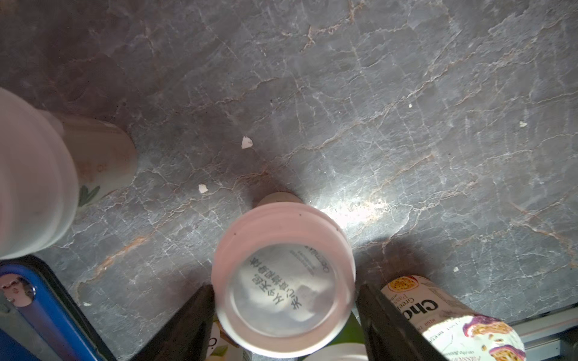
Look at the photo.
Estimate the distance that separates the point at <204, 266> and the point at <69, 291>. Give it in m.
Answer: 0.116 m.
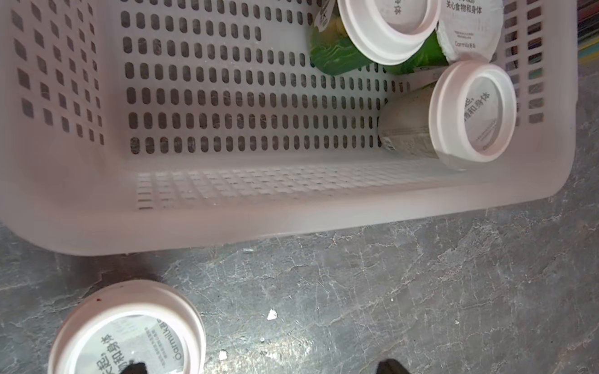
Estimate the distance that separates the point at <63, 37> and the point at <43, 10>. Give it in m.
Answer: 0.016 m.
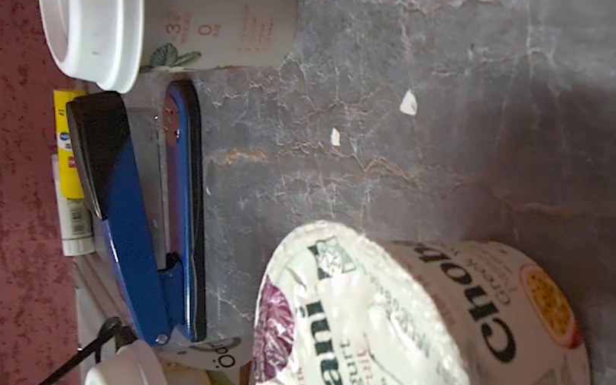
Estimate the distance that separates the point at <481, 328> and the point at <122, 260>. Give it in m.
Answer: 0.287 m.
